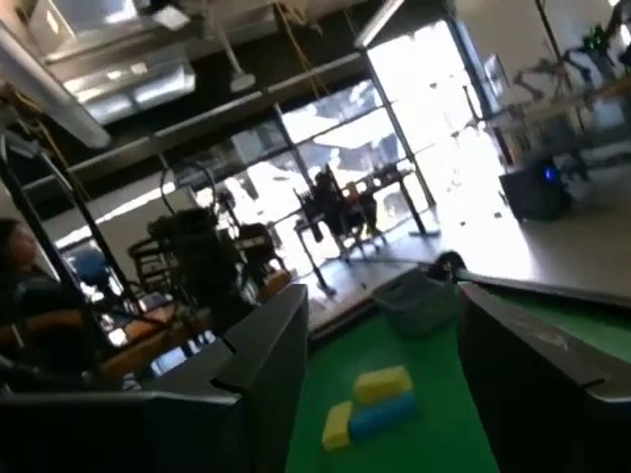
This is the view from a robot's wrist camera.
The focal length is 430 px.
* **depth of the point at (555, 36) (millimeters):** 1829
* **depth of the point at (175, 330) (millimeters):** 805
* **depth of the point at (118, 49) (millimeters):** 2500
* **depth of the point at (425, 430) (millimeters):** 357
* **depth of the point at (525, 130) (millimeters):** 1650
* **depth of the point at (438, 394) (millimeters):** 393
